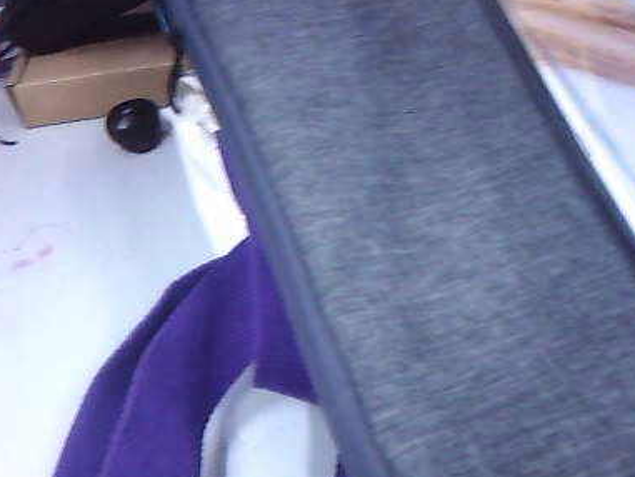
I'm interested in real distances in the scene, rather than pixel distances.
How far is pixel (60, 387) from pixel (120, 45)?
~10.5 inches
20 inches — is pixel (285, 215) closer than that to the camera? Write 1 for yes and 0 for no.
1
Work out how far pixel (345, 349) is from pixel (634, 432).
~2.6 inches
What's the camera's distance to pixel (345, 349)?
~7.0 inches
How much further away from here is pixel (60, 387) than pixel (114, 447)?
~3.6 inches
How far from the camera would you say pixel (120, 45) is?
~19.6 inches
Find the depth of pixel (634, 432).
~5.8 inches
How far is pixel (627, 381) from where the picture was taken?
~6.2 inches
